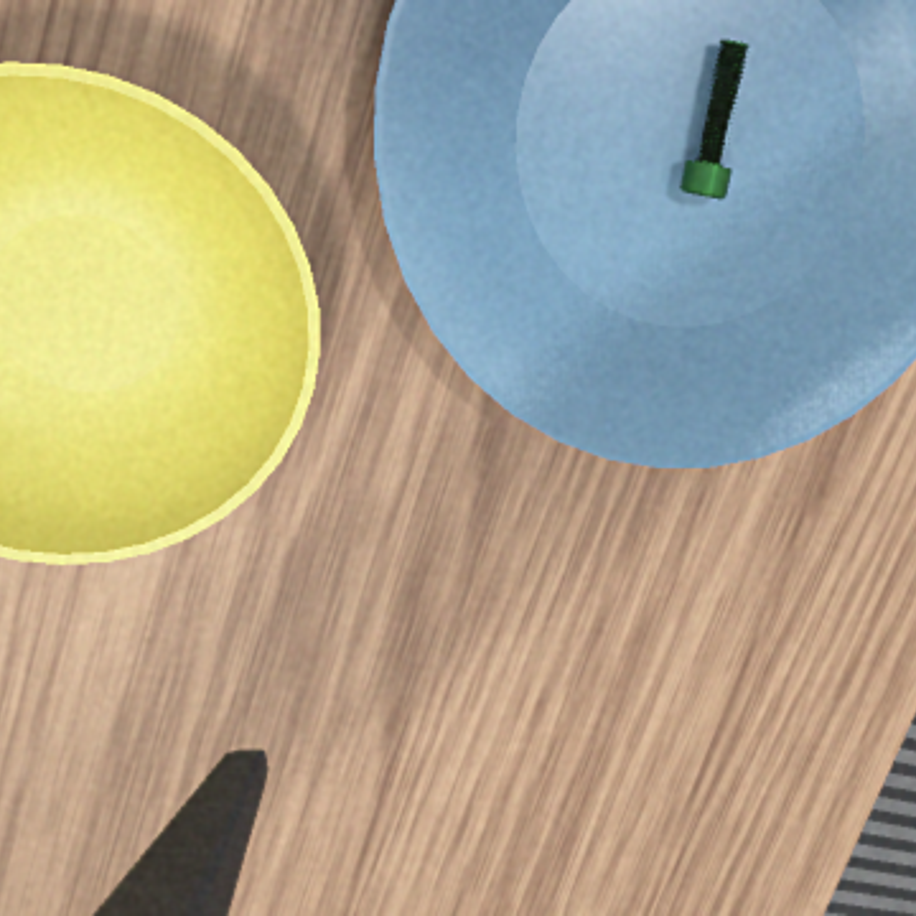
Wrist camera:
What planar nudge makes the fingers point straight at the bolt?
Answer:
right 0.038 meters / up 0.027 meters
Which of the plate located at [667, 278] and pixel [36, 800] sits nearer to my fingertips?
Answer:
the plate located at [667, 278]
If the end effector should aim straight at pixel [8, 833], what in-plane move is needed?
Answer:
left 0.201 meters / down 0.190 meters
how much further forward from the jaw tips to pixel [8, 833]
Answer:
about 0.160 meters
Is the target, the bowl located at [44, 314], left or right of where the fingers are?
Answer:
left
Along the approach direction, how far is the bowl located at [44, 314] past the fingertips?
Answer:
about 0.200 meters
